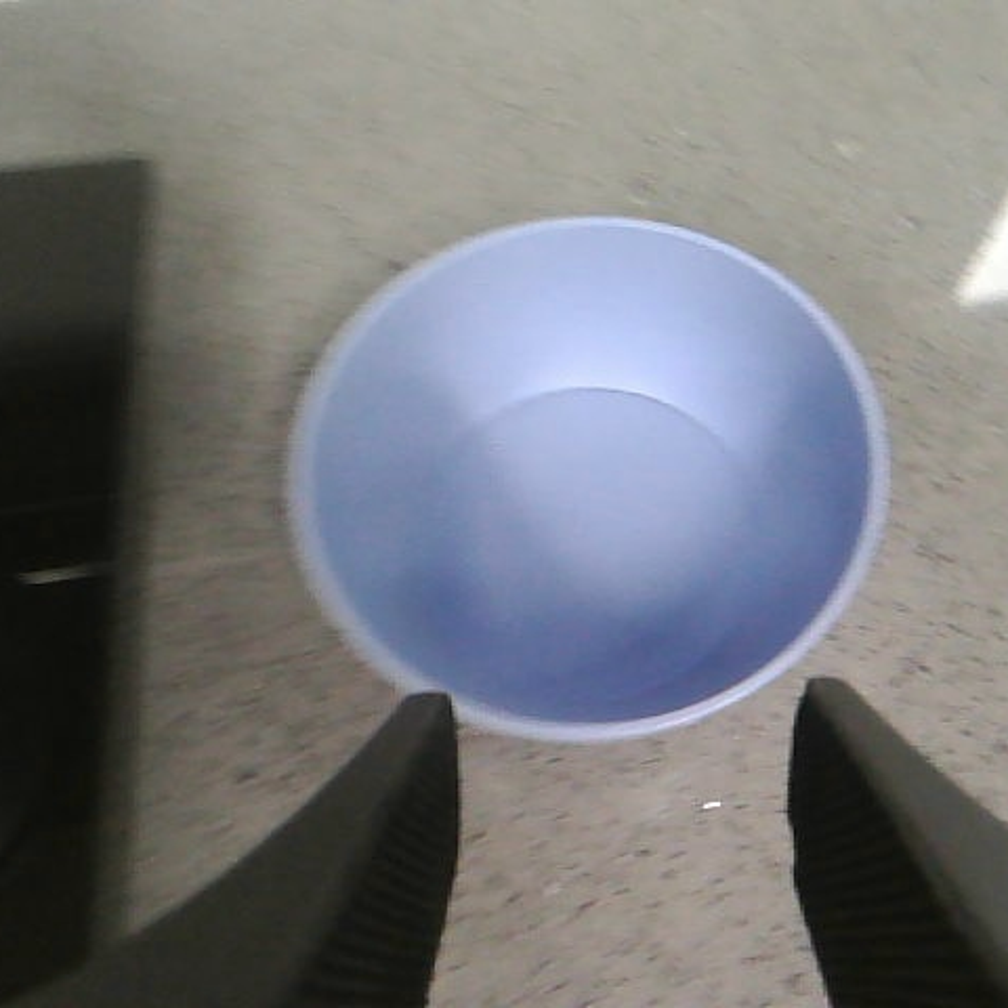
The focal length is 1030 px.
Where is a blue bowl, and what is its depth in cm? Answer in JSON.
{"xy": [589, 473], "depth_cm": 32.7}
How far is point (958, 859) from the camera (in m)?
0.077
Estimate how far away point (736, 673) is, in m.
0.252
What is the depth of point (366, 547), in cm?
27.2
